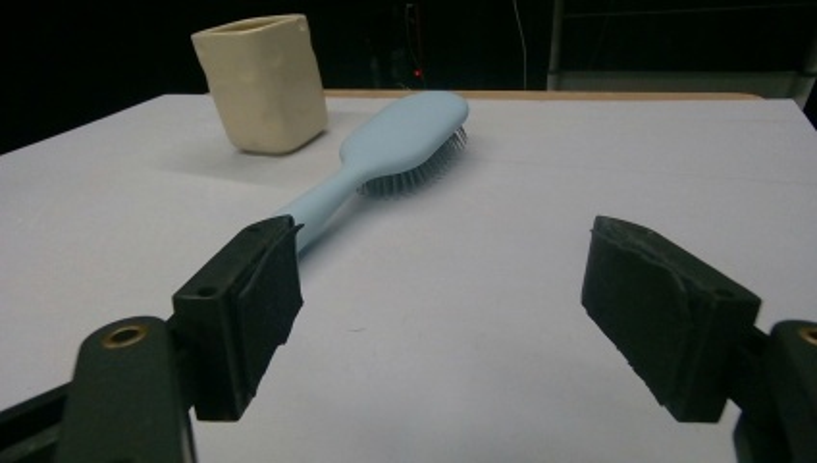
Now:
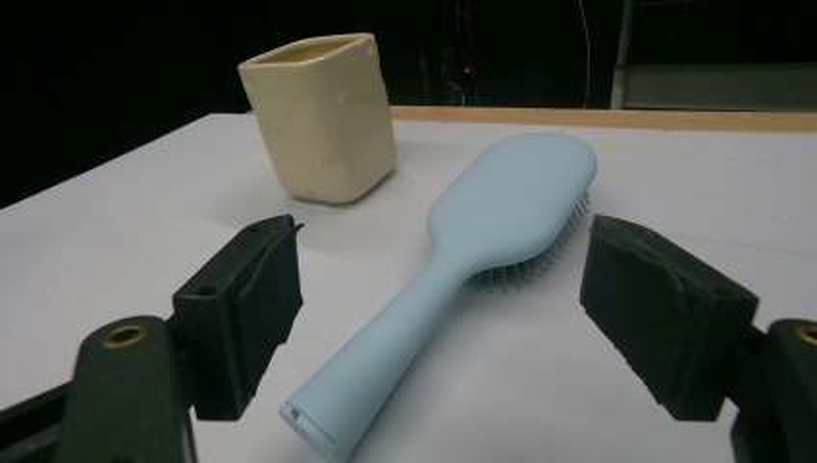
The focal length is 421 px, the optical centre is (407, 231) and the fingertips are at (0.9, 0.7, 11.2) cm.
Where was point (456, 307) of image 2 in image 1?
[357, 210]
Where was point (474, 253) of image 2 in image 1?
[368, 164]
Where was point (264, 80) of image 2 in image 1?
[213, 46]
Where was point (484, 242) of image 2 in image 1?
[375, 156]
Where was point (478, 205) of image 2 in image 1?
[376, 135]
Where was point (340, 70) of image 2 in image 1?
[276, 40]
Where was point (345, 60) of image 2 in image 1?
[281, 32]
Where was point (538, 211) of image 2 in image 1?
[418, 136]
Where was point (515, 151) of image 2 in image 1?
[411, 101]
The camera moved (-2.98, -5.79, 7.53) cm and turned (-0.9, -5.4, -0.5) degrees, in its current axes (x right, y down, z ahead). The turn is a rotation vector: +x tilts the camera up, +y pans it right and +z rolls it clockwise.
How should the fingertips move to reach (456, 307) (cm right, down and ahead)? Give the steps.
In image 1: (357, 210)
Lens distortion: small
Corrected for the turn = (357, 210) rotated by (0.9, 5.4, 0.5) degrees = (397, 203)
Parallax in y = 203 − 307 = -104 px
Pixels from centre = 203 − 231 = -28 px
Depth = (focal length × move down − pixels from centre × move ahead) ÷ parallax = (421 × (-5.79) − (-28) × 7.53) ÷ (-104) = (-2437.59 − (-210.84)) ÷ (-104) = -2226.75 ÷ (-104) = 21.4 cm
Right of the camera = (x − centre x) × depth ÷ focal length = (456 − 407) × 21.4 ÷ 421 = 2.5 cm
Down from the camera = (y − centre y) × depth ÷ focal length = (307 − 231) × 21.4 ÷ 421 = 3.9 cm
Offset = (right, down, depth) − fingertips = (2.5, 3.9, 21.4) − (0.9, 0.7, 11.2) = (1.6, 3.2, 10.2) cm
Is that point where the fingertips would close? no
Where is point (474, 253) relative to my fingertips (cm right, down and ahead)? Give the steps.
In image 1: (368, 164)
Lens distortion: small
Corrected for the turn = (368, 164) rotated by (0.9, 5.4, 0.5) degrees = (408, 157)
Parallax in y = 157 − 253 = -96 px
Pixels from centre = 157 − 231 = -74 px
Depth = (focal length × move down − pixels from centre × move ahead) ÷ parallax = (421 × (-5.79) − (-74) × 7.53) ÷ (-96) = (-2437.59 − (-557.22)) ÷ (-96) = -1880.37 ÷ (-96) = 19.6 cm
Right of the camera = (x − centre x) × depth ÷ focal length = (474 − 407) × 19.6 ÷ 421 = 3.1 cm
Down from the camera = (y − centre y) × depth ÷ focal length = (253 − 231) × 19.6 ÷ 421 = 1.0 cm
Offset = (right, down, depth) − fingertips = (3.1, 1.0, 19.6) − (0.9, 0.7, 11.2) = (2.2, 0.3, 8.4) cm
Is that point where the fingertips would close? no
